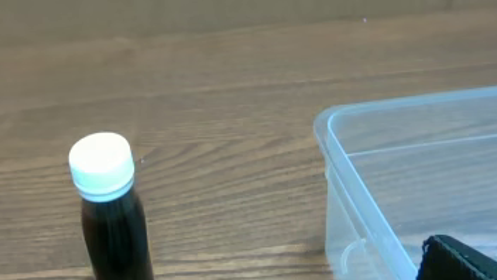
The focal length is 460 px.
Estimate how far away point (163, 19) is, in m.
0.60
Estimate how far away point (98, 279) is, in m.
0.24
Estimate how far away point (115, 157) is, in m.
0.21
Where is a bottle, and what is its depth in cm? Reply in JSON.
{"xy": [102, 164], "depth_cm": 20.9}
